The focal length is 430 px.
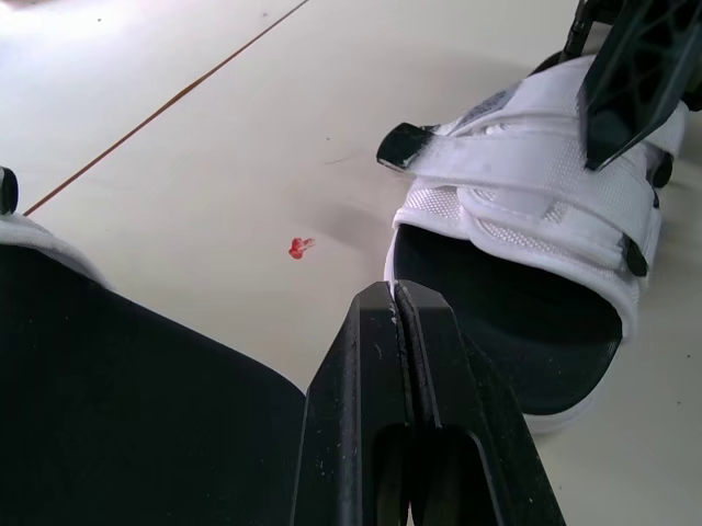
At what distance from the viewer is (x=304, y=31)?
32.2 cm

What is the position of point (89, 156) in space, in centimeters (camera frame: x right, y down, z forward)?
(-14.9, -6.0, 24.1)

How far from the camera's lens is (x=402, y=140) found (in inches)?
7.55

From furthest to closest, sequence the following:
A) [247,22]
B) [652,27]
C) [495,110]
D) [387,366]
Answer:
[247,22]
[495,110]
[652,27]
[387,366]

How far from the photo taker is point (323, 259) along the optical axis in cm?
19.6

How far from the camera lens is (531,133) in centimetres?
14.5

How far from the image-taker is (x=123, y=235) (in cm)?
20.6

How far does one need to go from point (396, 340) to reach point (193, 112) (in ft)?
0.807

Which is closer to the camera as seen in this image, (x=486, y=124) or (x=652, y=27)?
(x=652, y=27)

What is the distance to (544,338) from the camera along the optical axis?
141mm

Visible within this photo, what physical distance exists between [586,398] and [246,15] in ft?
1.143

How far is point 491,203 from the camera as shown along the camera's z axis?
0.143 m

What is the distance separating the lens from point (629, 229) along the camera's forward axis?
5.14 inches

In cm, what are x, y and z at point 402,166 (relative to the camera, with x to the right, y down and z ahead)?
(2.1, -4.1, 18.5)

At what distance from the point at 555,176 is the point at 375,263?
0.272 feet

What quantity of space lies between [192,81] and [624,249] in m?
0.271

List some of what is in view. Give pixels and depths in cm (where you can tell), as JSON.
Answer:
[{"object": "sandal", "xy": [527, 219], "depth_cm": 13.6}, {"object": "cream table", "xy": [199, 144]}]

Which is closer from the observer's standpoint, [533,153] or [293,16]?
[533,153]
